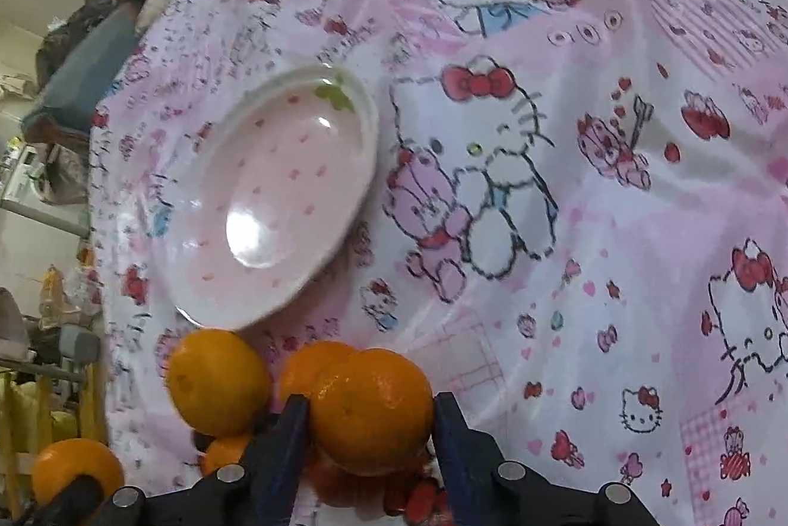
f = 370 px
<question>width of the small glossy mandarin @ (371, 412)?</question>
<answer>1.5 in</answer>
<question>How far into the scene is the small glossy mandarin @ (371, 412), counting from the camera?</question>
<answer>4.1 in</answer>
